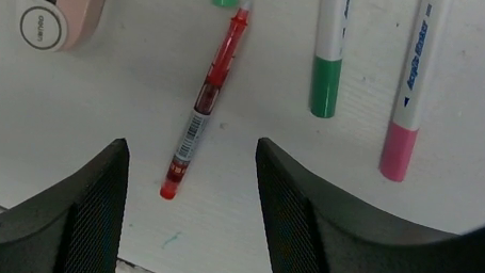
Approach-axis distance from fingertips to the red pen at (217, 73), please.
2.4 in along the approach axis.
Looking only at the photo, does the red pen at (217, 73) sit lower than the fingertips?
No.
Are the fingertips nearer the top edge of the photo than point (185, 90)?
No.
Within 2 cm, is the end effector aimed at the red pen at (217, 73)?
no
